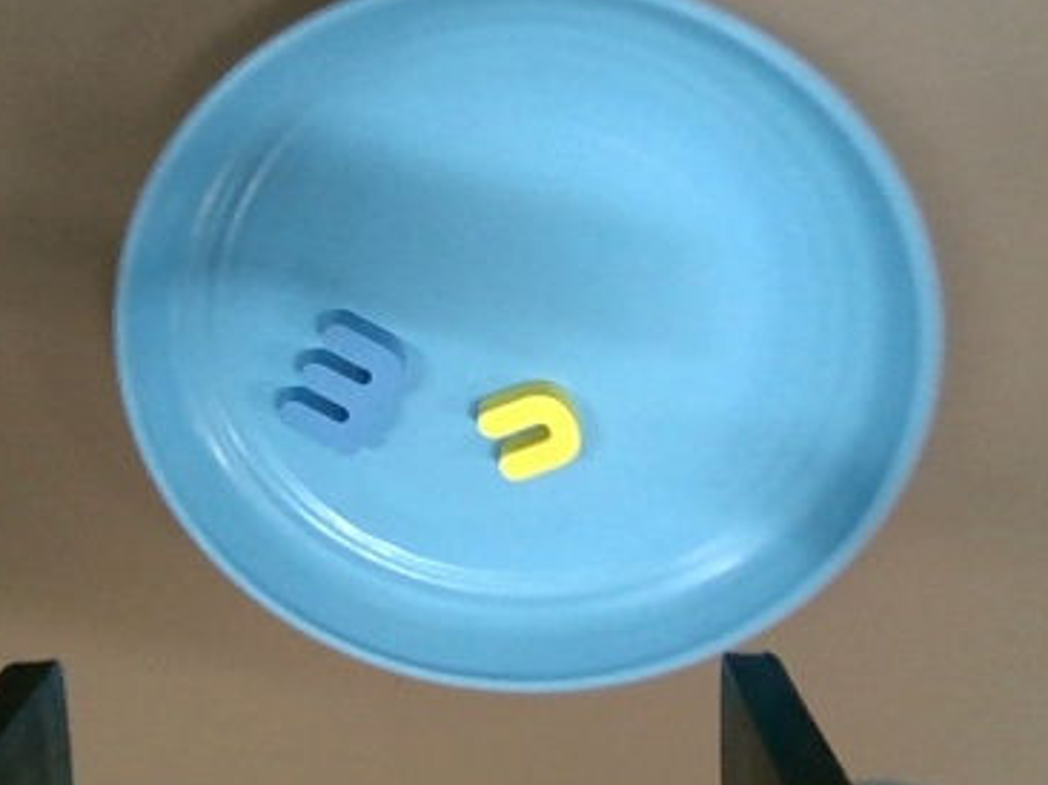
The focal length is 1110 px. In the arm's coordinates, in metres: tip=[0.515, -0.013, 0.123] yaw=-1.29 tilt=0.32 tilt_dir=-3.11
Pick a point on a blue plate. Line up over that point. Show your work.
Blue plate: at (531, 299)
Spot straight below the gripper: (460, 301)
Offset right in the image ≈ 0.018 m
Offset up in the image ≈ 0.001 m
Image right, in the arm's axes = (cos(yaw), sin(yaw)) = (cos(-1.29), sin(-1.29)) = (0.277, -0.961)
Image up, in the arm's axes = (-sin(yaw), cos(yaw)) = (0.961, 0.277)
Move = offset right × image right + offset up × image up = 0.018 × (0.277, -0.961) + 0.001 × (0.961, 0.277) = (0.006, -0.017) m
Target = tip + move = (0.515, -0.013) + (0.006, -0.017) = (0.521, -0.030) m
Length of the move = √(0.006² + (-0.017)²) = 0.018 m
Lined up before the move (within 0.02 m)? 0.018 < 0.02, so yes
